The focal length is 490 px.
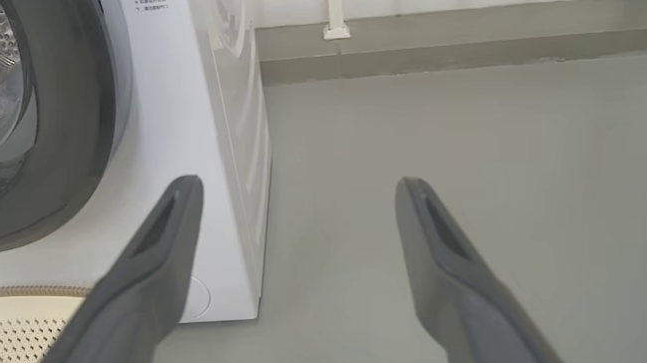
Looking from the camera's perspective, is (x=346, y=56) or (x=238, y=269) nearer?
(x=238, y=269)

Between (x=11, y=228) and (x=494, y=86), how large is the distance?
93.9 cm

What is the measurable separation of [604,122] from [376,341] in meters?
0.626

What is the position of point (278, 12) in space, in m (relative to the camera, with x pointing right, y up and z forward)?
(-0.119, 0.430, 1.194)

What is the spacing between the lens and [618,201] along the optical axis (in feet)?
2.528

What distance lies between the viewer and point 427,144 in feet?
3.028

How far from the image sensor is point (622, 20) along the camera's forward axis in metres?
1.132

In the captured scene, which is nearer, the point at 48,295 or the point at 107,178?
the point at 107,178

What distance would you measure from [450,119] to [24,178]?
30.25 inches

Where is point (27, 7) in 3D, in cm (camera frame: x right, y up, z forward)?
(-23.3, 13.5, 34.7)

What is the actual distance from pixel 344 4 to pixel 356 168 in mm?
566

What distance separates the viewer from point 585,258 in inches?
27.35

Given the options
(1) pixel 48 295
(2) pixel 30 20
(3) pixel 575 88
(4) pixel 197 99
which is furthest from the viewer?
(3) pixel 575 88

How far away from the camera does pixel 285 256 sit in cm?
73.2

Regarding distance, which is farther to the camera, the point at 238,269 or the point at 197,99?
the point at 238,269

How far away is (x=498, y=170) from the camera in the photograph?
852mm

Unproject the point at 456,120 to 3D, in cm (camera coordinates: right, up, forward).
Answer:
(25.7, 12.2, 97.4)

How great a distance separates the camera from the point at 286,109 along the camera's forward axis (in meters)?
1.055

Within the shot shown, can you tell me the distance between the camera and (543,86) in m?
1.050

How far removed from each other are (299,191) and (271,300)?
0.220 meters

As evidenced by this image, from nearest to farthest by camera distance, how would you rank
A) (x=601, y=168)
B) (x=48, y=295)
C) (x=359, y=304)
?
(x=48, y=295) → (x=359, y=304) → (x=601, y=168)

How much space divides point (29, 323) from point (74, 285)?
0.068 m

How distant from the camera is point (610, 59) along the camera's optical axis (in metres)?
1.111
